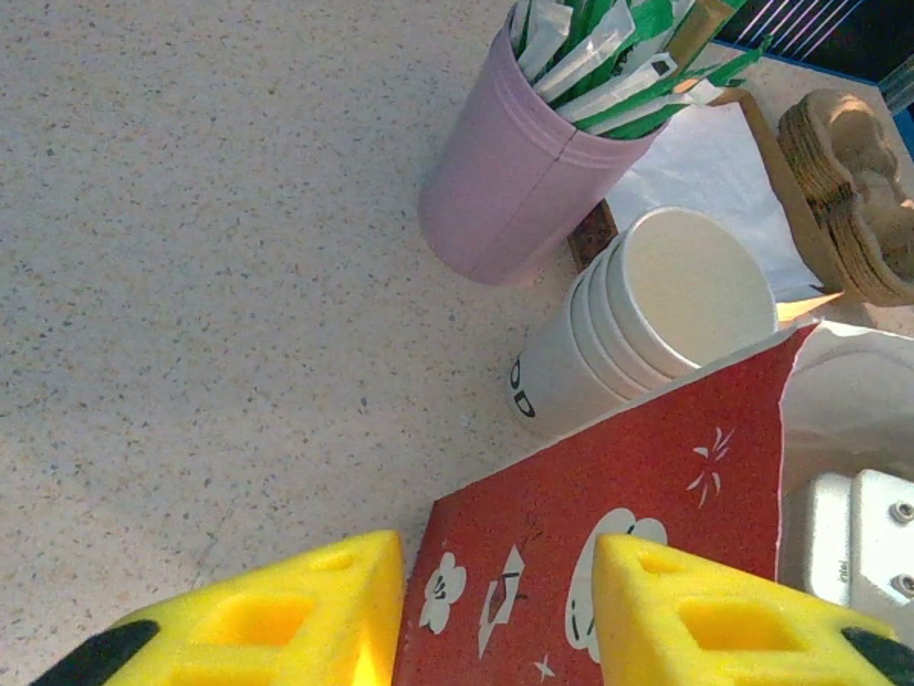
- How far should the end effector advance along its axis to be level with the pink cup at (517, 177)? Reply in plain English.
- Ignoring sideways offset, the pink cup at (517, 177) is ahead of the fingertips along the tool axis by 265 millimeters.
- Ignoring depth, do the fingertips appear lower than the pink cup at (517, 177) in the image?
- Yes.
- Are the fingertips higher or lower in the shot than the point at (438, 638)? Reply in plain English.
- The fingertips are higher in the shot.
